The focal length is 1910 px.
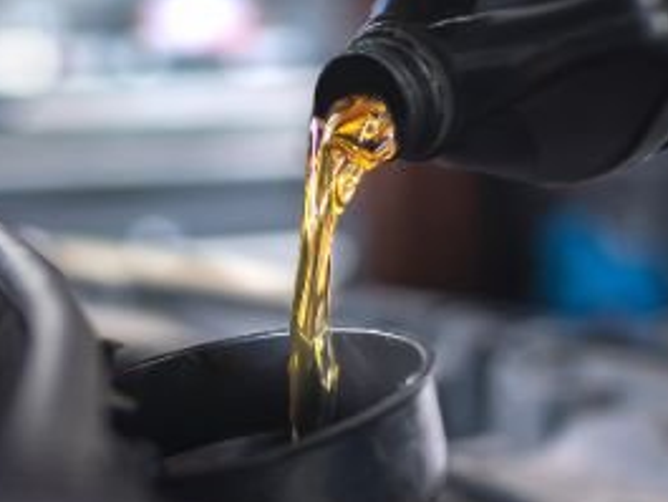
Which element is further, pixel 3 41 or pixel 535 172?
pixel 3 41

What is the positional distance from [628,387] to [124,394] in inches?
38.4

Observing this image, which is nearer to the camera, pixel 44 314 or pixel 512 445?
pixel 44 314

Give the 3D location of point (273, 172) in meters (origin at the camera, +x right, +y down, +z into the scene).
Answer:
(-0.17, -0.22, 5.43)

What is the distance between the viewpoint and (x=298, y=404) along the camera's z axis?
2.50 ft

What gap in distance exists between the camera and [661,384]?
1646 millimetres

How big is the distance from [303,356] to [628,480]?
0.75m

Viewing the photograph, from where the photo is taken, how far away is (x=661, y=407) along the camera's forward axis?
159 centimetres

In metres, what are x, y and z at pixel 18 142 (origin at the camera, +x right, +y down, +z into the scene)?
(-0.83, -0.29, 4.99)

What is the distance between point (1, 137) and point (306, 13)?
1.27m

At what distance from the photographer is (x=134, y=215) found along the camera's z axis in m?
5.20

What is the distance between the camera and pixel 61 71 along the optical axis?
5.23 metres

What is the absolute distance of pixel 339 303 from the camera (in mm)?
1874

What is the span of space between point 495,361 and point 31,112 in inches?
136

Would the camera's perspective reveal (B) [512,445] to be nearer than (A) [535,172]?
No

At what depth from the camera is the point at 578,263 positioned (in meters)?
6.34

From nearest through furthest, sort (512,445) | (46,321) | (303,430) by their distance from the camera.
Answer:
(46,321)
(303,430)
(512,445)

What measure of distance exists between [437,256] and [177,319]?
4959mm

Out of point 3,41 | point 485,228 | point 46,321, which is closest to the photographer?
point 46,321

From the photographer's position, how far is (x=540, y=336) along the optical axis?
1.80 meters

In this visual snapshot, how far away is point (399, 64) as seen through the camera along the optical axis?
76cm

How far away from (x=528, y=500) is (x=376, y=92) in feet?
1.85

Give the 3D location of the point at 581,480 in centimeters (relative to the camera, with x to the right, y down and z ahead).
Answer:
(18, 17, 146)
